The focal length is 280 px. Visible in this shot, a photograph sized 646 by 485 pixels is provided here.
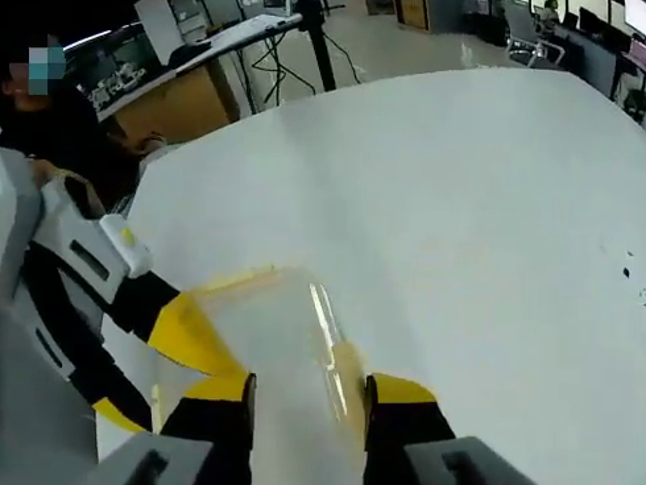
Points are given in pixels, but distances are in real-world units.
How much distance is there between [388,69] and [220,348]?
2.688 m

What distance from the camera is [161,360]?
8.12 inches

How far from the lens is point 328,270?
237 millimetres

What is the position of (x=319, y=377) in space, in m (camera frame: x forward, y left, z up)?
(0.183, 0.001, -0.097)

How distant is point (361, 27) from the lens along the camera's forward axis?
11.594ft

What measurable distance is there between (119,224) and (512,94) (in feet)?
2.002

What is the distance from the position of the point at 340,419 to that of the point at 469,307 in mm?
127

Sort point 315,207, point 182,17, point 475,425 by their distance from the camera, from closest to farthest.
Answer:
point 475,425, point 315,207, point 182,17

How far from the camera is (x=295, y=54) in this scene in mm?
2817

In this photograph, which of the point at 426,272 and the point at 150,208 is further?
the point at 150,208

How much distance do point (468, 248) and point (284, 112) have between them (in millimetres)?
372

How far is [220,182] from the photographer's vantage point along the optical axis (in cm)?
34.6

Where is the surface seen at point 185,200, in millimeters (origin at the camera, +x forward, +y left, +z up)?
(339, 185, 56)

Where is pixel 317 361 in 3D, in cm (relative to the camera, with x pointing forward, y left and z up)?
(19.1, 0.4, -8.8)

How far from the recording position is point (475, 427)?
0.138 meters

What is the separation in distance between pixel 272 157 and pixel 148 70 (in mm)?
1948

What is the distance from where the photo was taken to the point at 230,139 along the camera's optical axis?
0.422 meters

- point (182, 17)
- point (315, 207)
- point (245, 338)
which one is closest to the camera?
point (245, 338)

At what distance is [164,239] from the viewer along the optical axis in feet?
0.989

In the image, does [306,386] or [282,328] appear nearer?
[306,386]

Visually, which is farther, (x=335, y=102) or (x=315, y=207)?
(x=335, y=102)

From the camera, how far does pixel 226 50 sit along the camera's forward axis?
421mm

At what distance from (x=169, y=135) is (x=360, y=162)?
5.668ft
